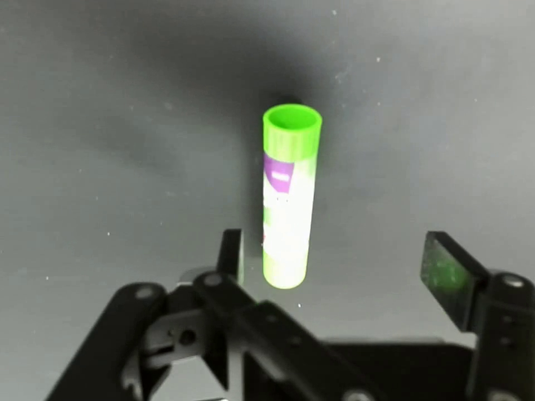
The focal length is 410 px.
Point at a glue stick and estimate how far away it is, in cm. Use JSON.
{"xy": [287, 206], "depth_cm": 19.0}
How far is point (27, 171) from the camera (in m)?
0.201
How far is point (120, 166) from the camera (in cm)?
20.5
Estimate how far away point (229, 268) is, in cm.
13.0
